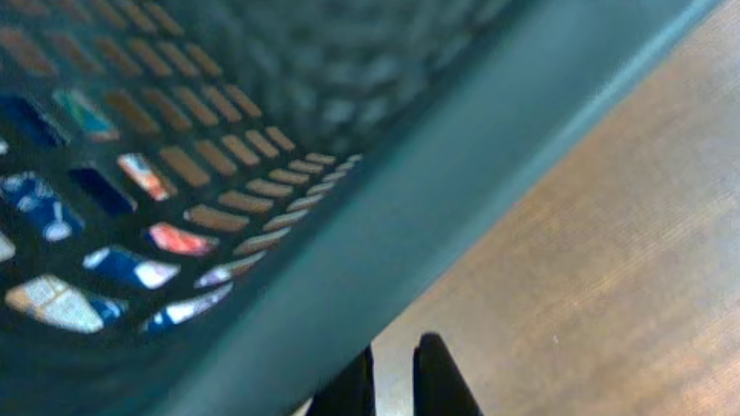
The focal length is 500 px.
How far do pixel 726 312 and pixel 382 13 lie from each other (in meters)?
0.293

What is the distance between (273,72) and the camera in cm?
30.6

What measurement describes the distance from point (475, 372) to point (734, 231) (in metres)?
0.197

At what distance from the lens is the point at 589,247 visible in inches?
12.68

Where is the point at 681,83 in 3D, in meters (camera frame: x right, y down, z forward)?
(0.195, -0.078, 0.290)

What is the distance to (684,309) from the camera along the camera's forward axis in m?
0.314

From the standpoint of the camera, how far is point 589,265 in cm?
32.4

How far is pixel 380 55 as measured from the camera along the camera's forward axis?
0.293 meters

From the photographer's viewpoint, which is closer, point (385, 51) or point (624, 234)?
point (385, 51)

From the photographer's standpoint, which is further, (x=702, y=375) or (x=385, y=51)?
(x=702, y=375)

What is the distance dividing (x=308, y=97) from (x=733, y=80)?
0.262 m

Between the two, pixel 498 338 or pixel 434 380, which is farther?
pixel 498 338

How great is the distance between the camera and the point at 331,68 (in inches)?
11.82

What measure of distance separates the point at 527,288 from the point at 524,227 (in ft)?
0.142

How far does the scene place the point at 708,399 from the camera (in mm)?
321

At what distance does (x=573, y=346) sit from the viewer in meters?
0.336

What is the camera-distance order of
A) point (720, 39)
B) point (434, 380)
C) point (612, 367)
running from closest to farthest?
point (434, 380), point (720, 39), point (612, 367)

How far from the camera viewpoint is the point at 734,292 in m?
0.304

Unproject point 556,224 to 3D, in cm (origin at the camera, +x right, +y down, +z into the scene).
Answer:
(12.5, 1.1, 32.4)

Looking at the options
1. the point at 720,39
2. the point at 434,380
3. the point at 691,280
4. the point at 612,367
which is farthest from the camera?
the point at 612,367

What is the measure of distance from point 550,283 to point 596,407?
9.6 cm

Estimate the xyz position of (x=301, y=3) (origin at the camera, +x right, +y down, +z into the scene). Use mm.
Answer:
(-41, -123, 297)
